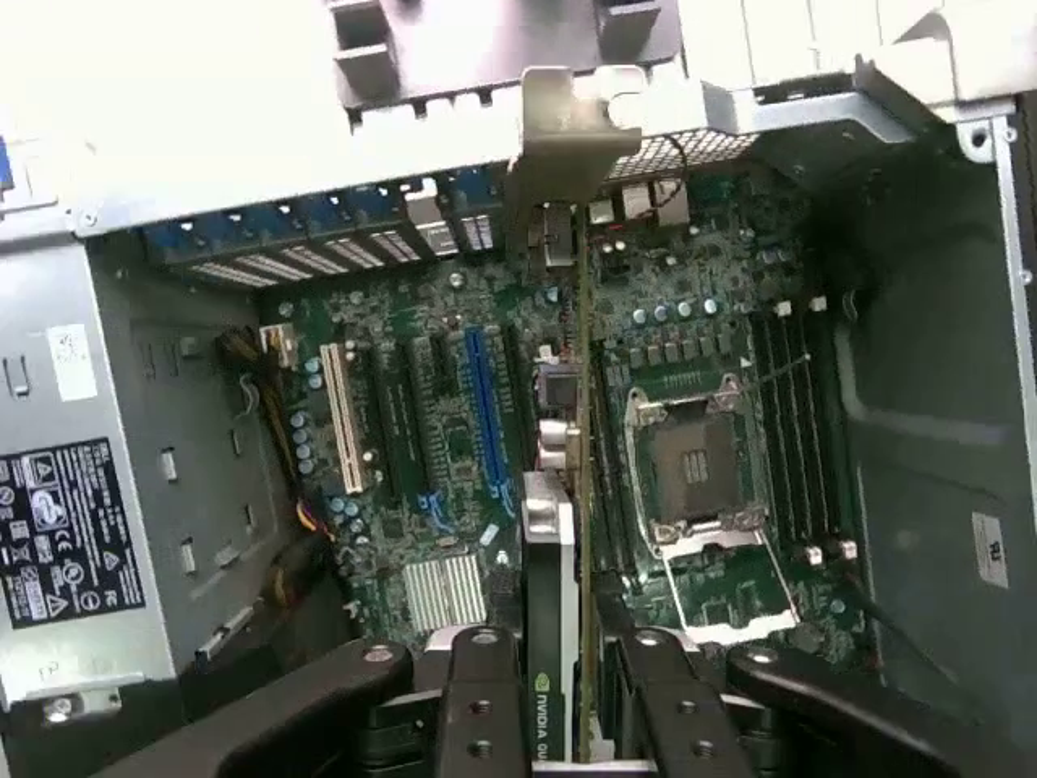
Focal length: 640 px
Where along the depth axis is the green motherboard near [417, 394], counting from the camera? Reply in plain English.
It's about 375 millimeters away.
